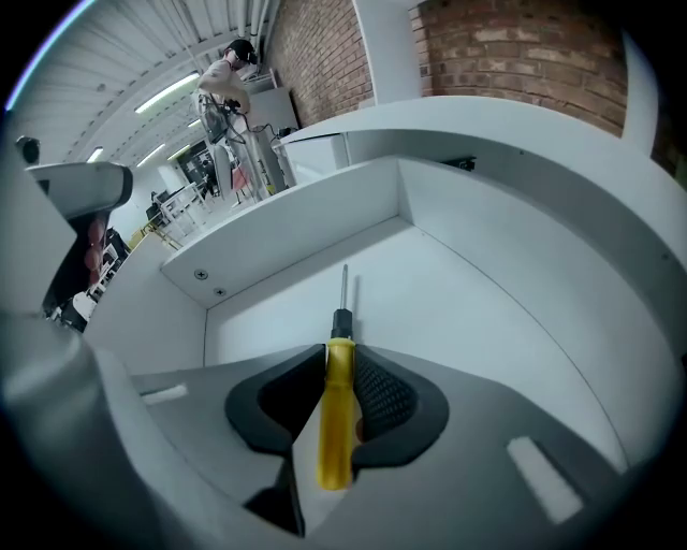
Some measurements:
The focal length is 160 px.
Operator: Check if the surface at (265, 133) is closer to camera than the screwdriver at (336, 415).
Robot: no
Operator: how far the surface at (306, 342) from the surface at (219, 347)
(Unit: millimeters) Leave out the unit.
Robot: 100
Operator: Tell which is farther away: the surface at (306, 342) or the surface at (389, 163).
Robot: surface at (389, 163)
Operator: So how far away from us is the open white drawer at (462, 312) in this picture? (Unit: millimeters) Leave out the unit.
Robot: 109
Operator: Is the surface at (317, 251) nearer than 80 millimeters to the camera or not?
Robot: no
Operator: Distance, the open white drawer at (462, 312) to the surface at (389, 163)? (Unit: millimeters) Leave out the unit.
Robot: 166
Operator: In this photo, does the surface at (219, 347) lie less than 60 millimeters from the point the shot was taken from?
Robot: no
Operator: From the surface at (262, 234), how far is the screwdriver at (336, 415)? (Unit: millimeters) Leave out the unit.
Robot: 165
